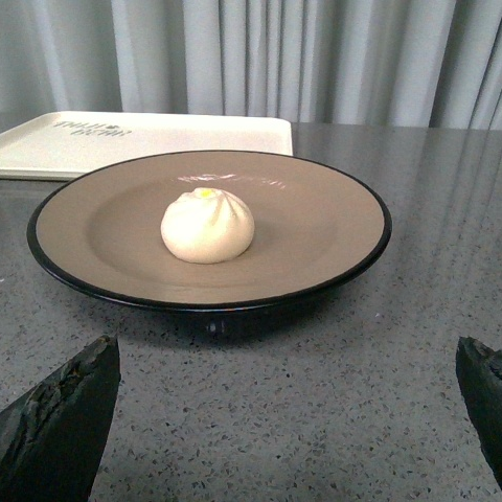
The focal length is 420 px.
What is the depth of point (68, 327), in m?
0.238
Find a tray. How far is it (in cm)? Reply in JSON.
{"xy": [60, 145], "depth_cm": 54.0}
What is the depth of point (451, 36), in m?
0.629
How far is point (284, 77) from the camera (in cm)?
65.4
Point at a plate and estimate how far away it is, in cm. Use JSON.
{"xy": [322, 224], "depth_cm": 28.8}
